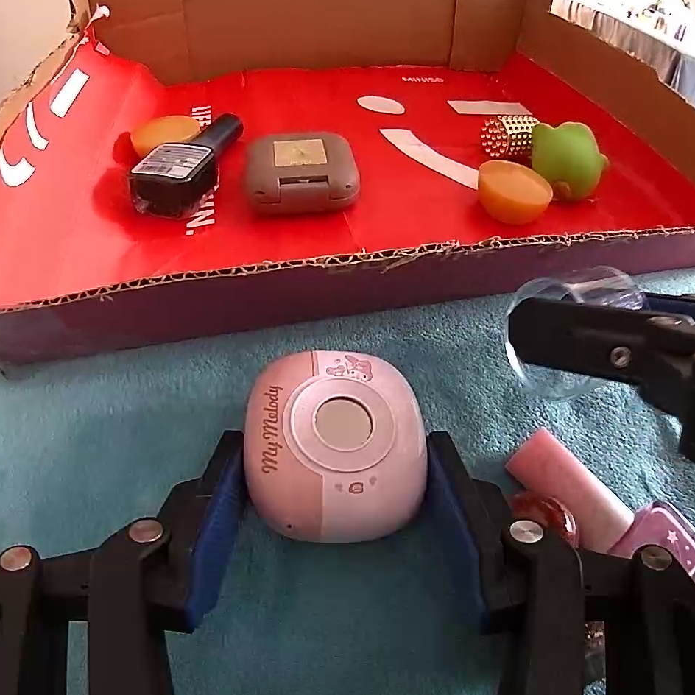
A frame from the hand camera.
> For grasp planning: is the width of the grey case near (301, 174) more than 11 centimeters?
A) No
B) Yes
A) No
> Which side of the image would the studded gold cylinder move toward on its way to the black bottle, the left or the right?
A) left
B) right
A) left
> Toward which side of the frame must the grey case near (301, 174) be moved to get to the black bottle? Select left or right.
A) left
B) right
A) left
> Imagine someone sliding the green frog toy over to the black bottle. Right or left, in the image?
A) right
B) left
B) left
